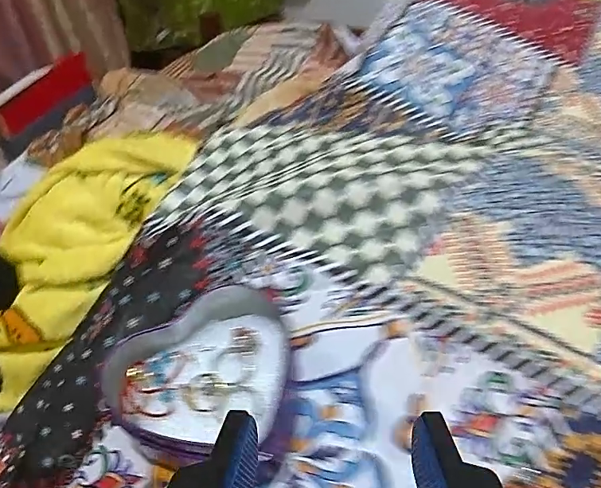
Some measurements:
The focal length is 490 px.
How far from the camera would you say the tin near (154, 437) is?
Approximately 19.6 cm.
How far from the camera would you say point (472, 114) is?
Approximately 52.4 cm.
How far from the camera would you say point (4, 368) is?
Approximately 39.6 cm.
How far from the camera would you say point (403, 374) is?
Approximately 23.6 cm.
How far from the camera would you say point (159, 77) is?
Approximately 95.9 cm.
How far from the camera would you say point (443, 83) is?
Approximately 53.8 cm.
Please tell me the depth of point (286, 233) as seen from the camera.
Approximately 31.4 cm.
